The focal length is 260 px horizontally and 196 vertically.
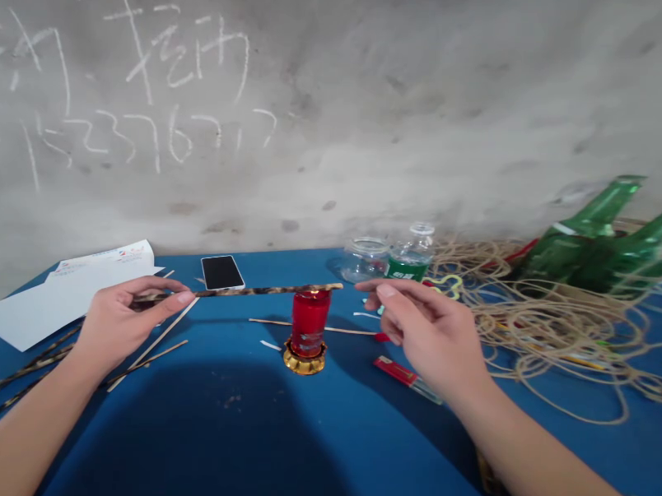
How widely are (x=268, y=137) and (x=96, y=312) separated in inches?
20.98

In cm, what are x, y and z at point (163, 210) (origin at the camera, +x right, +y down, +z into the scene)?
(-40.4, -12.7, 55.4)

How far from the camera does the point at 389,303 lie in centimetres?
25.2

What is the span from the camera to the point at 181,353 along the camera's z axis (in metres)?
0.316

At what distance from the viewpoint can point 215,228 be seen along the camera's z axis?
0.627 m

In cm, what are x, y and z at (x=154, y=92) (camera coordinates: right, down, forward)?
(-31.8, -38.7, 41.4)

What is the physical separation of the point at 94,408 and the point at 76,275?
0.417 m

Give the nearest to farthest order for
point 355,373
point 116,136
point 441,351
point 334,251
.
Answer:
point 441,351, point 355,373, point 116,136, point 334,251

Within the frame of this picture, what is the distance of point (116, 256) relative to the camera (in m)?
0.535

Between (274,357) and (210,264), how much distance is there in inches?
12.97

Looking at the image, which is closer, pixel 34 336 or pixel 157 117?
pixel 34 336

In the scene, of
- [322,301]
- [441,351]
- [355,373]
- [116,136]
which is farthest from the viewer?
[116,136]

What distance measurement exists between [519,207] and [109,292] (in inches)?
37.26

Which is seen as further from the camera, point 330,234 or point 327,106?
point 330,234

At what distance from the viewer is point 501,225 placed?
0.870 metres

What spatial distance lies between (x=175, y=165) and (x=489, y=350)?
2.308ft

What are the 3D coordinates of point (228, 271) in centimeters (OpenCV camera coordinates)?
(-22.1, 6.9, 53.5)

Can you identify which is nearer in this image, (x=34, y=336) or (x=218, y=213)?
(x=34, y=336)

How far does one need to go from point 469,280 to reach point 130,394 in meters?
0.643

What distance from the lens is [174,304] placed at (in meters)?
0.220

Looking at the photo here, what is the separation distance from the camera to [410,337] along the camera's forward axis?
0.240m

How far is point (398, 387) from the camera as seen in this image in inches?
13.71

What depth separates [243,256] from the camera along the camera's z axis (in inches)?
24.67
